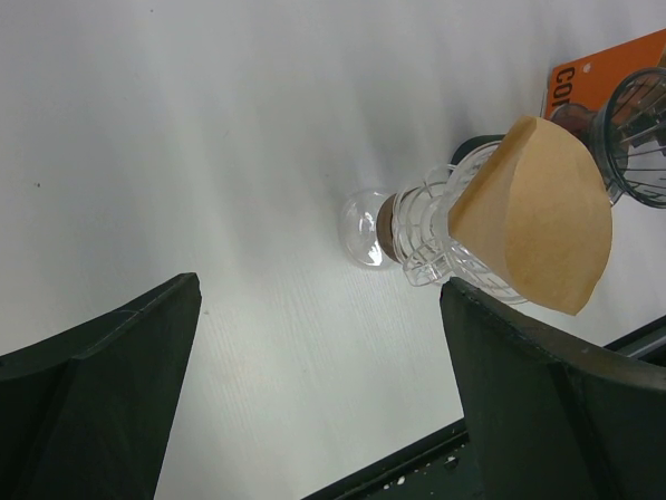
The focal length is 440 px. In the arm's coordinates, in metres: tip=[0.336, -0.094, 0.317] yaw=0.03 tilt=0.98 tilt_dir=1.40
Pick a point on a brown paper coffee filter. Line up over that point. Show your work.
Brown paper coffee filter: at (533, 212)
Spot straight below the gripper: (236, 275)
Error right in the image ≈ 0.140 m
Error up in the image ≈ 0.038 m
Image right, in the arm's axes = (cos(yaw), sin(yaw)) = (cos(0.03), sin(0.03)) = (1.000, 0.030)
Image up, in the arm's axes = (-sin(yaw), cos(yaw)) = (-0.030, 1.000)
Move = error right × image right + error up × image up = 0.140 × (1.000, 0.030) + 0.038 × (-0.030, 1.000) = (0.139, 0.042) m
Target = tip + move = (0.336, -0.094) + (0.139, 0.042) = (0.475, -0.052) m
Distance to move = √(0.139² + 0.042²) = 0.145 m
Lined up already (within 0.02 m)? 0.145 ≥ 0.02, so no
